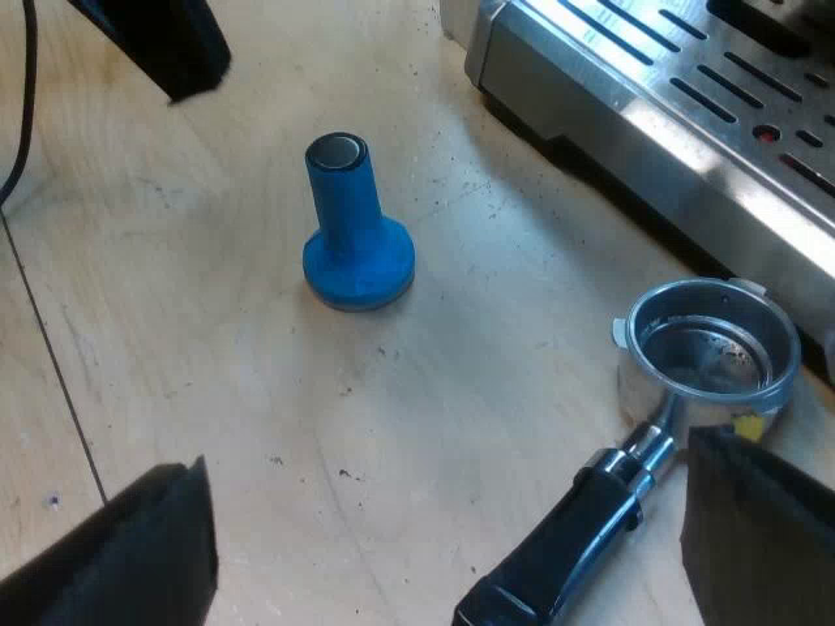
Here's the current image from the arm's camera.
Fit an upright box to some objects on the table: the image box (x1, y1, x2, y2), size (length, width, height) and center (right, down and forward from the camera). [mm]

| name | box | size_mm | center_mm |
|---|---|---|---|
| blue coffee tamper | [303, 133, 415, 310] | [47, 34, 71] | [-26, -33, 331] |

